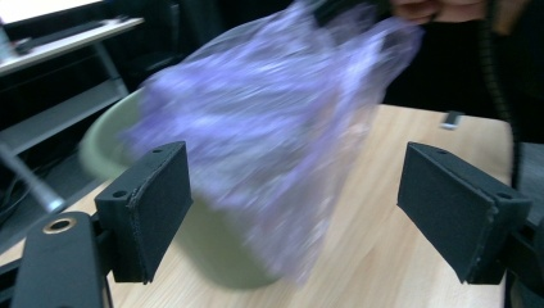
**Question:** farther from camera: the bin at [109, 148] or point [135, 78]?
**Answer:** Point [135, 78] is the farther one.

**Question:** Point [457, 141] is how far from the camera? Use millimeters.
**Answer:** 451 millimetres or so.

**Question:** Which sits further from the lens, point [173, 214] or point [78, 135]?
**Answer:** It would be point [78, 135].

**Question:** Could you estimate how far point [77, 217] is from the camera? Use millimeters.
**Answer:** Somewhere near 65 millimetres.

**Question:** How far away does point [48, 37] sit from the point where this was shot? Use millimeters.
**Answer:** Around 1490 millimetres.

**Question:** I want to know how far point [170, 153] is from the camera. Use millimeters.
**Answer:** It's 90 millimetres away.

**Question:** How far apart, point to point, are point [77, 217] and the bin at [109, 148]? Use millimeters.
**Answer:** Around 228 millimetres.

**Question:** I'd like to know the distance between point [48, 37] and point [78, 135]. Use millimeters.
**Answer:** About 747 millimetres apart.

